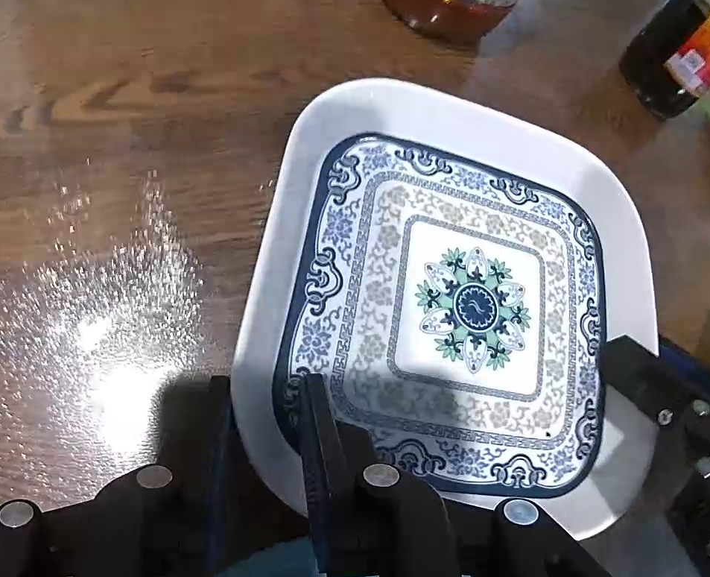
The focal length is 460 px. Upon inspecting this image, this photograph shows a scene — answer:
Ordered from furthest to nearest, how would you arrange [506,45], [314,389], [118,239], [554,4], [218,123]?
1. [554,4]
2. [506,45]
3. [218,123]
4. [118,239]
5. [314,389]

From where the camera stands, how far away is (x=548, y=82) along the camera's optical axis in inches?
9.12

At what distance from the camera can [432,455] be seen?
14.0cm

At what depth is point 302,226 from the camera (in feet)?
0.499

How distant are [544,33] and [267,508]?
0.303m

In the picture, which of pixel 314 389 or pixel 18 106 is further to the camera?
pixel 18 106

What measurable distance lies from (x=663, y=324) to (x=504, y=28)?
0.189 m

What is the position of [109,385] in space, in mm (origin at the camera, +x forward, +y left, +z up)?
(124, 74, -31)

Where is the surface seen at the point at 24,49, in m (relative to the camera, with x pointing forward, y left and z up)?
(0.146, 0.144, 0.109)

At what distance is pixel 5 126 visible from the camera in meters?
0.135

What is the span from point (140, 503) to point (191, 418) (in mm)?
64

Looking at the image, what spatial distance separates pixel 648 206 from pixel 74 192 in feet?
0.945

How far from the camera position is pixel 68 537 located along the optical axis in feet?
0.199

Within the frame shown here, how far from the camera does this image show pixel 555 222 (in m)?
0.184

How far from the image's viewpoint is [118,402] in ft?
0.406

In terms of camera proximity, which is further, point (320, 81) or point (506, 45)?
point (506, 45)

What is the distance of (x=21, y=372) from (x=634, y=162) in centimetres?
31.9

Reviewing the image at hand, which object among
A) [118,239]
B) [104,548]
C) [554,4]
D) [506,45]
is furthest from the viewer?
[554,4]

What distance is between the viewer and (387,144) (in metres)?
0.173

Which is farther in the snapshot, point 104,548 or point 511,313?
point 511,313

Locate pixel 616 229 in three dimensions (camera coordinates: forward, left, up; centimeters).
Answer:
(17.4, -11.4, 2.3)

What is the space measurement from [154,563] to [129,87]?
0.169m

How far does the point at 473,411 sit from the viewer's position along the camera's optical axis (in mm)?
150
